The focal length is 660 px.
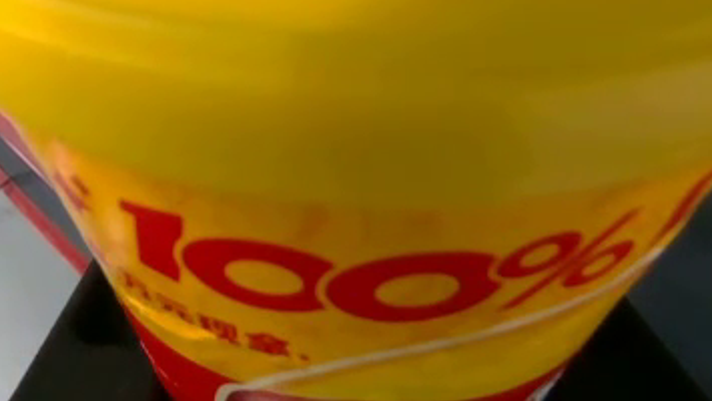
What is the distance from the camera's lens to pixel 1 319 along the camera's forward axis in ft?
4.30

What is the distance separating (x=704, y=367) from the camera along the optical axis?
306mm

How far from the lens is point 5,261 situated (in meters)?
1.37

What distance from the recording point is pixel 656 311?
31.8 centimetres

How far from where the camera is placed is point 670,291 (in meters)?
0.32

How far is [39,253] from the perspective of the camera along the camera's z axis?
1.38 meters
